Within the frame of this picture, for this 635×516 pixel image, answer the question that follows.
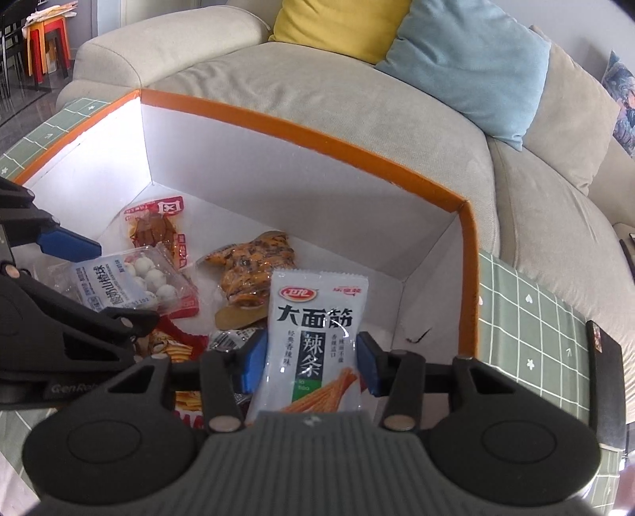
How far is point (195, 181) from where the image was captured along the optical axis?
261 mm

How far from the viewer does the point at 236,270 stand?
220 millimetres

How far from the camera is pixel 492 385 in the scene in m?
0.069

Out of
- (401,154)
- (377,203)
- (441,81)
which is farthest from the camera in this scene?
(441,81)

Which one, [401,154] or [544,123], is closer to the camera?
[401,154]

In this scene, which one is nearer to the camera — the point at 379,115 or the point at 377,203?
the point at 377,203

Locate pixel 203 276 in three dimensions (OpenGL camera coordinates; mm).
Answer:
(-92, -6, -237)

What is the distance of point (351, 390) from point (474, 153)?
22.25 inches

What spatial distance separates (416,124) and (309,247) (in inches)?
15.10

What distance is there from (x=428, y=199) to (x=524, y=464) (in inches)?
7.55

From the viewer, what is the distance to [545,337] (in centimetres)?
28.8

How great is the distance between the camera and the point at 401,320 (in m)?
0.240

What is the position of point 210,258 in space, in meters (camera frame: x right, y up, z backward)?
(-0.084, 0.008, -0.232)

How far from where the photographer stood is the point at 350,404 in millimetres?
121

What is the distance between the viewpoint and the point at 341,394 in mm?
123

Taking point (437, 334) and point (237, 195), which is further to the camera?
point (237, 195)

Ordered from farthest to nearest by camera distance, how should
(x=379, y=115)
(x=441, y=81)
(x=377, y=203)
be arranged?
(x=441, y=81)
(x=379, y=115)
(x=377, y=203)

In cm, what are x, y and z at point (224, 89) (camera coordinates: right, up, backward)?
(-15.6, 31.3, -43.6)

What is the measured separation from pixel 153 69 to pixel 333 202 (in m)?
0.572

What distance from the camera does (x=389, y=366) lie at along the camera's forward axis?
0.098 metres

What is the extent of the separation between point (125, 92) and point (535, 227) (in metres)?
0.830

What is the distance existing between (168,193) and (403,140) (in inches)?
14.48

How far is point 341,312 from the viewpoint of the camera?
0.151m
